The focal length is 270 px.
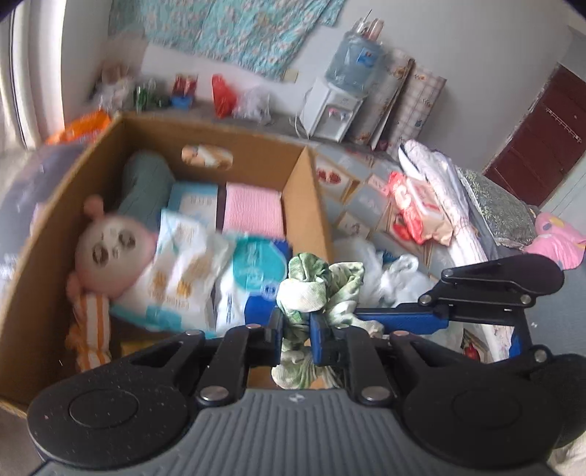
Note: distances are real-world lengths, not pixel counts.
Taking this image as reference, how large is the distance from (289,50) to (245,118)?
54.5cm

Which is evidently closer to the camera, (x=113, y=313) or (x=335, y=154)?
(x=113, y=313)

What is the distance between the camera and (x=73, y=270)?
229mm

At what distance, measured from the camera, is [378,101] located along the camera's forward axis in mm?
1659

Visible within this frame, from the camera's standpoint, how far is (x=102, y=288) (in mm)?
225

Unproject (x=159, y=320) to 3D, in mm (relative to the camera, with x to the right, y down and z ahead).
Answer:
(-136, 69, 242)

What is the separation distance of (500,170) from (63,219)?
11.087 ft

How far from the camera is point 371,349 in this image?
82mm

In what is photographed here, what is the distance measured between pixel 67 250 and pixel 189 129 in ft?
0.76

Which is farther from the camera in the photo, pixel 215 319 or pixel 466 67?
pixel 466 67

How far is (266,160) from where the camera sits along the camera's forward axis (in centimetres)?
39.3

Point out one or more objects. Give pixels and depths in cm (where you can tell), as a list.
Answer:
- wet-wipe pack [414,216]: 54.6 cm
- green cushion [147,183]: 31.3 cm
- water dispenser [337,106]
- open cardboard box [304,190]: 35.2 cm
- round-faced plush doll [110,245]: 22.9 cm
- pink quilt [557,238]

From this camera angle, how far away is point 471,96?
5.688 ft

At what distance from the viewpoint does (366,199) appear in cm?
58.6

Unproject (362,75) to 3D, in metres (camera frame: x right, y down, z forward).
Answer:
(0.407, -1.089, 1.430)

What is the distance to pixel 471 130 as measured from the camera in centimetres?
203.4

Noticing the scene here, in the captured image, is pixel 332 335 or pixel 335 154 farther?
pixel 335 154

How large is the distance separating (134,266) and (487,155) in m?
3.21
